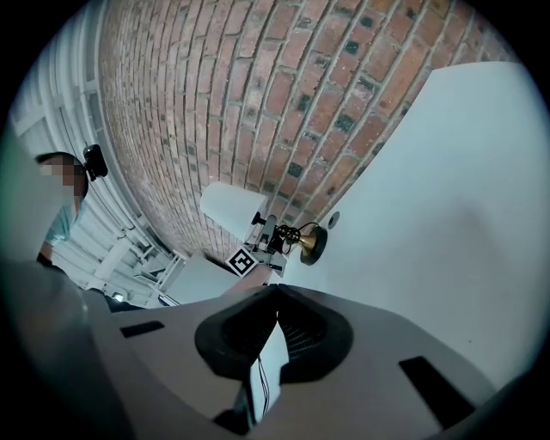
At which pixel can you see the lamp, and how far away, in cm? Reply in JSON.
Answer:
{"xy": [233, 207], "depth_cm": 33.4}

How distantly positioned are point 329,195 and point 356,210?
12.9 centimetres

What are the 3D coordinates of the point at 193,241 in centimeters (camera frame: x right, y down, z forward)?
(-83.2, 21.1, 116.8)

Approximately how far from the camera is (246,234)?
34.7cm

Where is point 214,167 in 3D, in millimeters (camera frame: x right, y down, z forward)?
(-245, -209, 463)

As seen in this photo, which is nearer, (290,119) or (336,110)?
(336,110)

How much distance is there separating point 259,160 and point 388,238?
39.3 cm

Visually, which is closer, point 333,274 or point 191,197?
point 333,274

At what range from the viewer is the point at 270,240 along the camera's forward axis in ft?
1.19

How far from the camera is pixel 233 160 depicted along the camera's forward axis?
0.42m

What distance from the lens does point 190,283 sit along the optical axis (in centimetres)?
102.4

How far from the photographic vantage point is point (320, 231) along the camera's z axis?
15.65 inches

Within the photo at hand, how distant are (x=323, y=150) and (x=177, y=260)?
2181 millimetres

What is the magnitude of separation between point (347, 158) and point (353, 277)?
0.952 ft

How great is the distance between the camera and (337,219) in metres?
0.36

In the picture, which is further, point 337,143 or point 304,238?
point 304,238

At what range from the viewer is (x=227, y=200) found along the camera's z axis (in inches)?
13.33

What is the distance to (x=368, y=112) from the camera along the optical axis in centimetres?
20.8
